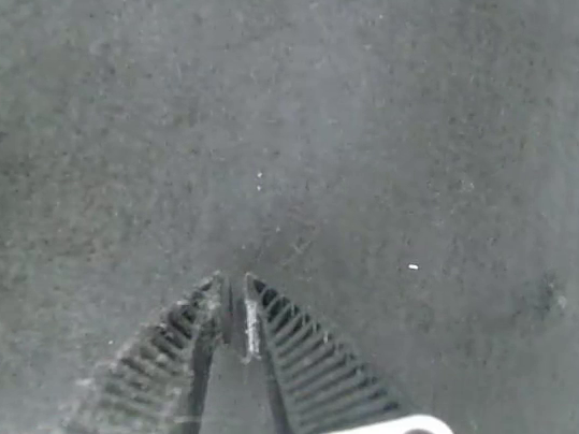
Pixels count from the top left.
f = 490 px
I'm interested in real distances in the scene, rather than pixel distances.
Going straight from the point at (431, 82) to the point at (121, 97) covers 86 mm.
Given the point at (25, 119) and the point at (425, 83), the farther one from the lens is the point at (425, 83).
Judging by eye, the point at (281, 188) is 135 mm from the camera.
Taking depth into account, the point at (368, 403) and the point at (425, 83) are 95 mm apart.
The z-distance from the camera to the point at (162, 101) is 126 mm.
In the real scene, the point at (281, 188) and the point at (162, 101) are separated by 39 mm, point to point.
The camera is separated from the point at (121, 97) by 124 mm.
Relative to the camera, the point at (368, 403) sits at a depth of 85 mm.
